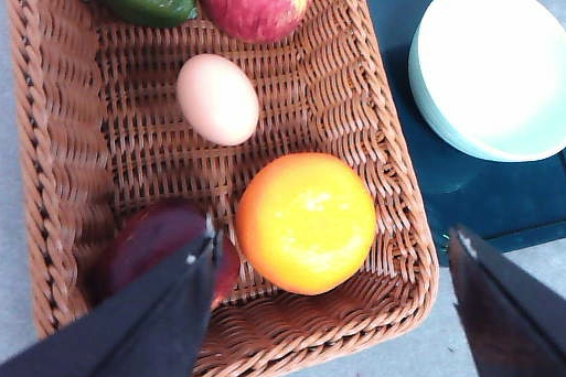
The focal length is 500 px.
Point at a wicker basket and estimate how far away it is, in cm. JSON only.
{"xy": [108, 144], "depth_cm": 29.6}
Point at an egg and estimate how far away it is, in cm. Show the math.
Position in the image: (219, 101)
Edges: (217, 55), (217, 143)
Apparent size = 143 - 55 = 88 px
Actual size ≈ 5.3 cm
Depth = focal length · actual size / apparent size = 500 · 5.3 / 88 = 30.1 cm
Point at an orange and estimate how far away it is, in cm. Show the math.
Position in the image: (307, 223)
Edges: (257, 173), (356, 271)
Apparent size = √((356 - 257)² + (271 - 173)²) = 139 px
Actual size ≈ 7.5 cm
Depth = focal length · actual size / apparent size = 500 · 7.5 / 139 = 27.0 cm
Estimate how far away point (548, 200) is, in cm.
40.7
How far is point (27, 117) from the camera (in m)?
0.236
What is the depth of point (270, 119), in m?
0.337
